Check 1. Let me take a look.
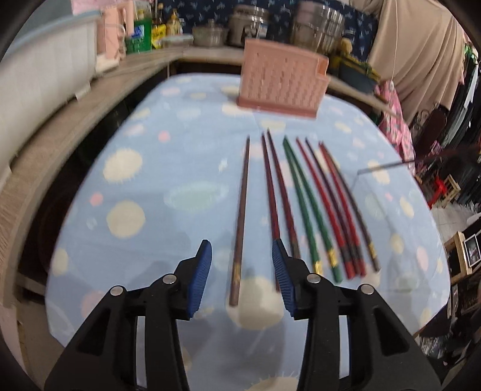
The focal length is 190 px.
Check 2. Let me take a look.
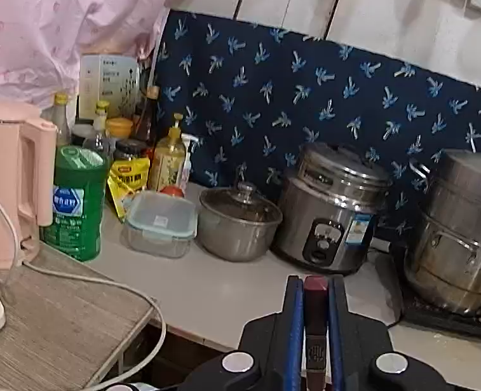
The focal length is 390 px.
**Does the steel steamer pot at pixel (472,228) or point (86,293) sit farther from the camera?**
steel steamer pot at pixel (472,228)

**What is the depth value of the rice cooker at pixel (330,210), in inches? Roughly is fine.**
32

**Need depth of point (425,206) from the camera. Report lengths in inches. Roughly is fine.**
31

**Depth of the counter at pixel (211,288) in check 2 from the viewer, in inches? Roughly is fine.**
29

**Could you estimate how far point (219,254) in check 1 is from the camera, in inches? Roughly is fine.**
7

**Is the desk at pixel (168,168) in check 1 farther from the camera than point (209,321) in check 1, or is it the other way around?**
desk at pixel (168,168) in check 1

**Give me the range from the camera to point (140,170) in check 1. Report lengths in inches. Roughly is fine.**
9

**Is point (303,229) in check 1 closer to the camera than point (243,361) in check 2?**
Nope.

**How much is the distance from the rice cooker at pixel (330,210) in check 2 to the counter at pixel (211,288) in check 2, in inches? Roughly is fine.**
12

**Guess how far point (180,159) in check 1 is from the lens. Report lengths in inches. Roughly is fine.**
10

